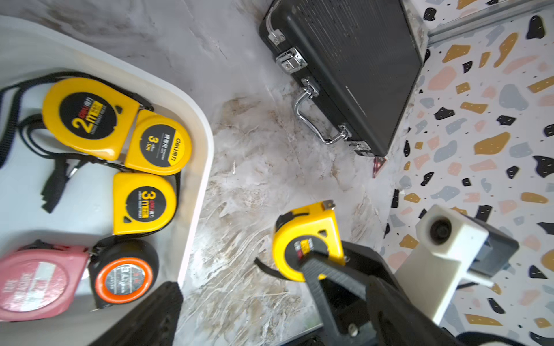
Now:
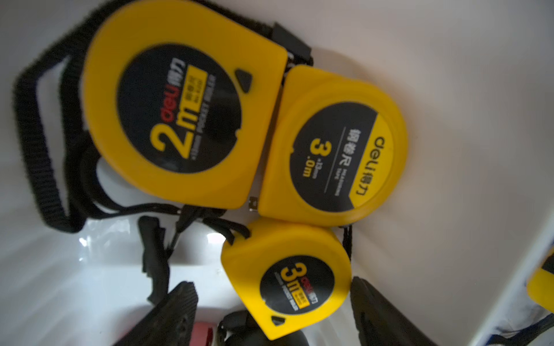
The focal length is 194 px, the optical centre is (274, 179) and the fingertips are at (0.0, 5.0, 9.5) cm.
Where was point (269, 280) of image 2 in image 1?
[134, 194]
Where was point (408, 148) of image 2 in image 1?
[192, 146]
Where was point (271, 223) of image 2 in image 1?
[133, 169]
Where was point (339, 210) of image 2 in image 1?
[164, 166]
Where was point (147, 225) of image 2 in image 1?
[61, 159]
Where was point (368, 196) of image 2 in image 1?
[176, 161]
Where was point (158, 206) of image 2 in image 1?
[68, 154]
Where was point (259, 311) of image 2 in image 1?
[119, 211]
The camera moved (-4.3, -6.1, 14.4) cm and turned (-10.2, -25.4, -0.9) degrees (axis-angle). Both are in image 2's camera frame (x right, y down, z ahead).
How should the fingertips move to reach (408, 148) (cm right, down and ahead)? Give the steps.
In image 1: (192, 146)
Lens distortion: small
Without the rotation = (192, 146) rotated by (10.2, 25.4, 0.9) degrees = (282, 112)
Shift in x = 282 - 408 = -126 px
Pixels from centre = 282 - 274 = 8 px
Depth = (focal length · move right - pixels from centre · move ahead) / shift = (194 · (-4.3) - 8 · 14.4) / (-126) = (-834.2 - 115.2) / (-126) = -949.4 / (-126) = 7.5 cm
Right of the camera = (x - centre x) · depth / focal length = (408 - 274) · 7.5 / 194 = 5.2 cm
Down from the camera = (y - centre y) · depth / focal length = (148 - 179) · 7.5 / 194 = -1.2 cm
Offset = (right, down, depth) - fingertips = (5.2, -1.2, 7.5) - (0.0, 5.0, 9.5) = (5.2, -6.2, -2.0) cm
Is that point where the fingertips would close? no
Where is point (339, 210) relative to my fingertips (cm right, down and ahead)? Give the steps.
In image 1: (164, 166)
Lens distortion: small
Without the rotation = (164, 166) rotated by (10.2, 25.4, 0.9) degrees = (259, 133)
Shift in x = 259 - 339 = -80 px
Pixels from centre = 259 - 274 = -15 px
Depth = (focal length · move right - pixels from centre · move ahead) / shift = (194 · (-4.3) - (-15) · 14.4) / (-80) = (-834.2 - (-216)) / (-80) = -618.2 / (-80) = 7.7 cm
Right of the camera = (x - centre x) · depth / focal length = (339 - 274) · 7.7 / 194 = 2.6 cm
Down from the camera = (y - centre y) · depth / focal length = (210 - 179) · 7.7 / 194 = 1.2 cm
Offset = (right, down, depth) - fingertips = (2.6, 1.2, 7.7) - (0.0, 5.0, 9.5) = (2.6, -3.8, -1.8) cm
Is that point where the fingertips would close? no
